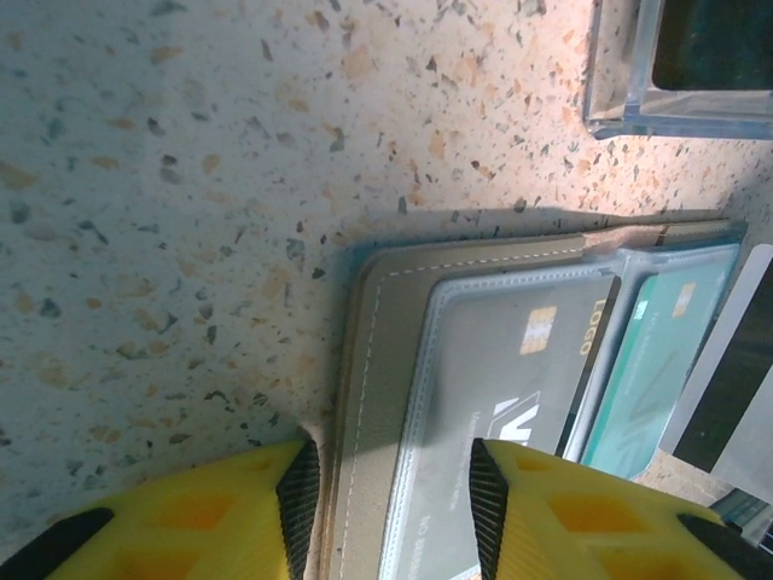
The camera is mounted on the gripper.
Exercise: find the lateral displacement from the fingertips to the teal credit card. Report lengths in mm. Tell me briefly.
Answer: From here, 82 millimetres right.
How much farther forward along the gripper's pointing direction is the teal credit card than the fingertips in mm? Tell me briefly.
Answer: Estimated 53 millimetres.
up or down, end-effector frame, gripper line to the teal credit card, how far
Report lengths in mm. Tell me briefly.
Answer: Nudge it 7 millimetres up.
